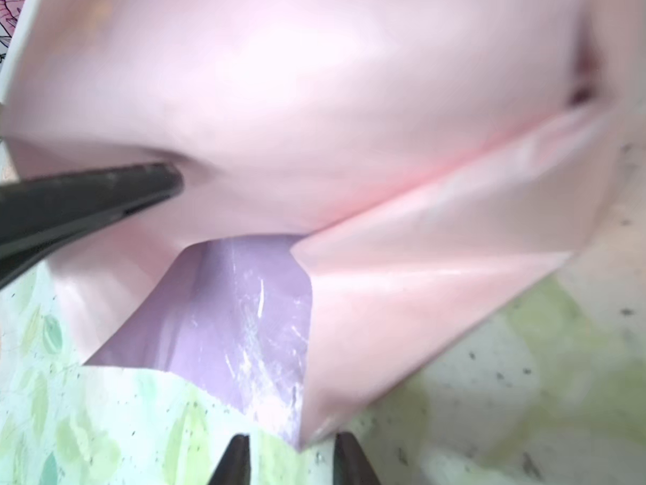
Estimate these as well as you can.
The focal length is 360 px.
Question: What lateral offset separates the pale pink creased paper sheet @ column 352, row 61 from the gripper's fingertips?
Answer: 10mm to the right.

Question: In camera terms, does the TCP go up or down to point at the pale pink creased paper sheet?
Answer: Up.

